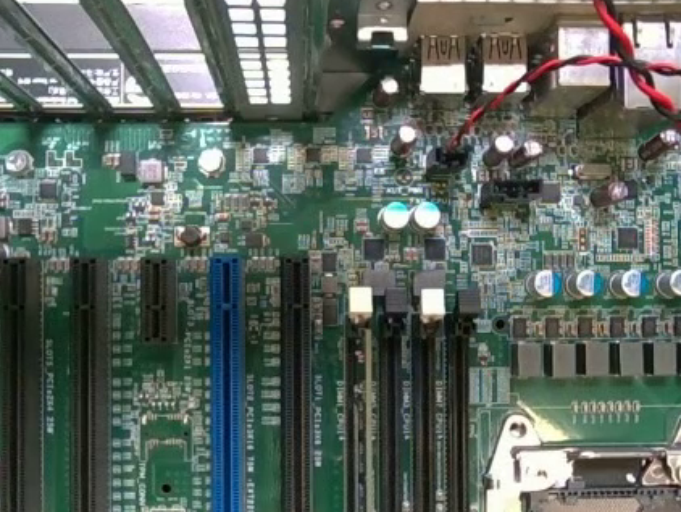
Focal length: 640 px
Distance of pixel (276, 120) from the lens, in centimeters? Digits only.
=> 20.0
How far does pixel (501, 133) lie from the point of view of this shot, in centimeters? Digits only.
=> 20.2
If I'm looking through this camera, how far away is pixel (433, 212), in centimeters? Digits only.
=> 19.1
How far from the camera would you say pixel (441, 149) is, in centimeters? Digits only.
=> 19.0
